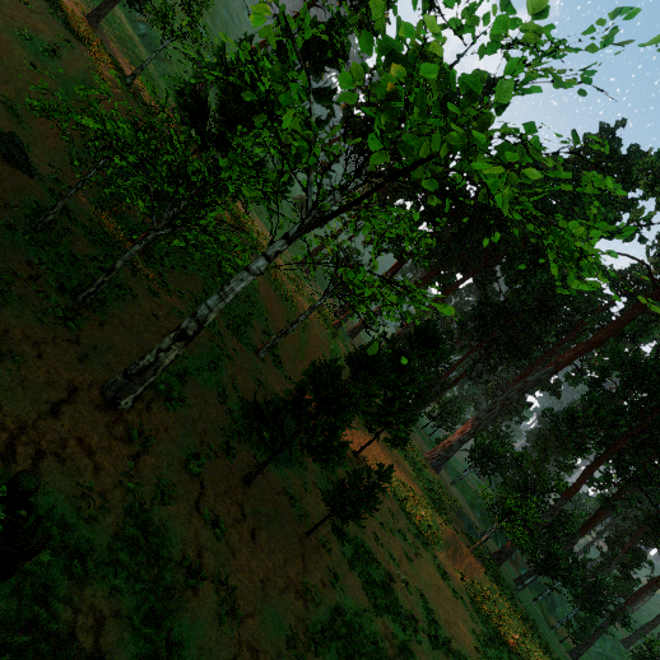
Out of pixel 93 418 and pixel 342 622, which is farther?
pixel 342 622

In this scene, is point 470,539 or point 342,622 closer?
point 342,622

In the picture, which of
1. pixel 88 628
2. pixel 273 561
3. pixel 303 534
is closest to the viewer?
pixel 88 628

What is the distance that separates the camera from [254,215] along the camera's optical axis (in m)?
43.9

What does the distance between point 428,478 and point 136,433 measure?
28.0 metres

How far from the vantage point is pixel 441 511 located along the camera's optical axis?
29.7 meters

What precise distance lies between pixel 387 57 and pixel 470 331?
46.1 metres

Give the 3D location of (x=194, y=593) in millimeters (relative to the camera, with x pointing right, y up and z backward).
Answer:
(-2842, -5479, -8757)

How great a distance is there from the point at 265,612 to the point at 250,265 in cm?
838

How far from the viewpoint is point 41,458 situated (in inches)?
296

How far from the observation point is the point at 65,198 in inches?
506

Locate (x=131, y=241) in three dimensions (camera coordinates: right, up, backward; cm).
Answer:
(-981, 443, -1994)

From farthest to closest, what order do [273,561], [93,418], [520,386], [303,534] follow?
[520,386] → [303,534] → [273,561] → [93,418]

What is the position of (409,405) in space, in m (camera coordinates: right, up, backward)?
(4.77, -4.48, -24.70)

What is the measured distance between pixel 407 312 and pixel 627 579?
38889mm

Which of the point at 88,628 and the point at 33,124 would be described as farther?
the point at 33,124

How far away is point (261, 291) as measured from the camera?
1096 inches

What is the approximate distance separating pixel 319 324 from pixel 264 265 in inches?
920

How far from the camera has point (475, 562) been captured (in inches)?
1082

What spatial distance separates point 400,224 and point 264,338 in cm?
1507

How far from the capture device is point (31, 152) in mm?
17698

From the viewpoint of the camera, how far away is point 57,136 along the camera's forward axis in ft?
63.5

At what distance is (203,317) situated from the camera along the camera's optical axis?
1000cm
